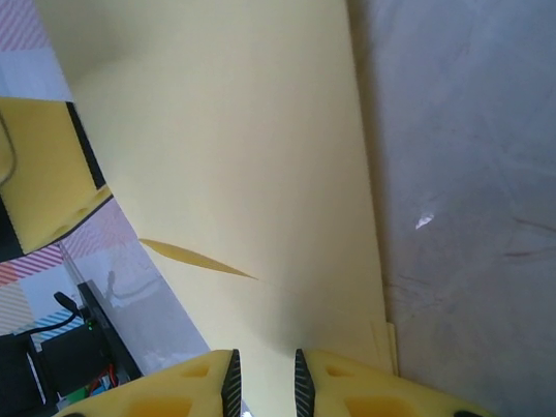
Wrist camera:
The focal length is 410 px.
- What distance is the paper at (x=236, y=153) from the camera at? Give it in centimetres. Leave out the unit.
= 9.0
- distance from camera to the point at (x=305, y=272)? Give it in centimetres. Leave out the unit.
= 8.5
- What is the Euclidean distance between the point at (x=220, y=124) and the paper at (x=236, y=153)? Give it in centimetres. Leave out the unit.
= 0.7
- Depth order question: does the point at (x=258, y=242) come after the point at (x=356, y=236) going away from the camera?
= Yes
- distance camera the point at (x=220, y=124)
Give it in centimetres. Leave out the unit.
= 9.0
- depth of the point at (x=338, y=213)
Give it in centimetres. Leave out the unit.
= 7.3
